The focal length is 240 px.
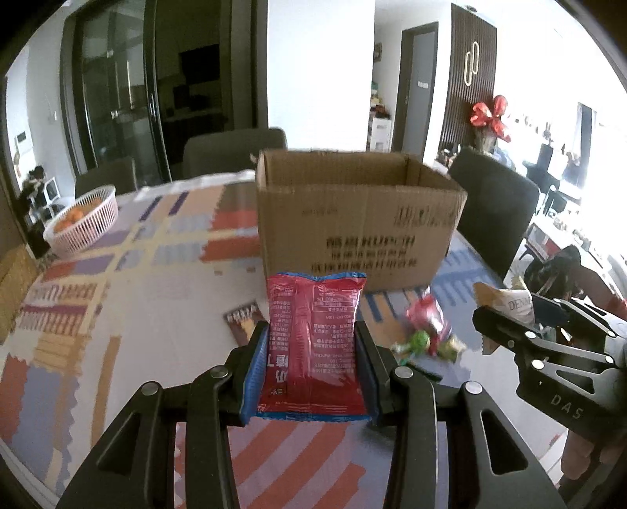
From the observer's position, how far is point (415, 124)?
2.77 meters

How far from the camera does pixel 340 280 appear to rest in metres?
0.13

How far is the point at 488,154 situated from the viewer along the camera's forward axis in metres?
1.95

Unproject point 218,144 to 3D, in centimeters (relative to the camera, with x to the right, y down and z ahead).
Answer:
(-31.4, -41.8, 70.7)

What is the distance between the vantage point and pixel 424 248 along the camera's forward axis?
267mm

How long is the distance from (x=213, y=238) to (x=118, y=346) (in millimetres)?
251

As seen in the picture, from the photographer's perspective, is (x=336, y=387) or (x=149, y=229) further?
(x=149, y=229)

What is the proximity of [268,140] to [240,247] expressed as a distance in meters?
0.52

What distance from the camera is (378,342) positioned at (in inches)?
10.31

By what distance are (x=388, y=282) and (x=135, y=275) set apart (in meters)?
0.40

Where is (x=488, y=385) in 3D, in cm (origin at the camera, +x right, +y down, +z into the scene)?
(21.5, 14.4, 20.4)

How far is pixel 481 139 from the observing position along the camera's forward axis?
1.88m

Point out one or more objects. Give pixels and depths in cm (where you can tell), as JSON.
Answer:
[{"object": "table", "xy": [78, 352]}, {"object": "open cardboard box", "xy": [353, 227], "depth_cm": 23.6}, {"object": "red snack packet", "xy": [314, 341], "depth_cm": 10.8}]

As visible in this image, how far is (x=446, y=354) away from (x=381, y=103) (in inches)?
161.70

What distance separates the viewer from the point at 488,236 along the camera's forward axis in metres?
0.63

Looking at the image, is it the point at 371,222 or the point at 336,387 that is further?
the point at 371,222

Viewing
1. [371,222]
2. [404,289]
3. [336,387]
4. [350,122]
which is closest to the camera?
[336,387]

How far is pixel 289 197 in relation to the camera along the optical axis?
207mm
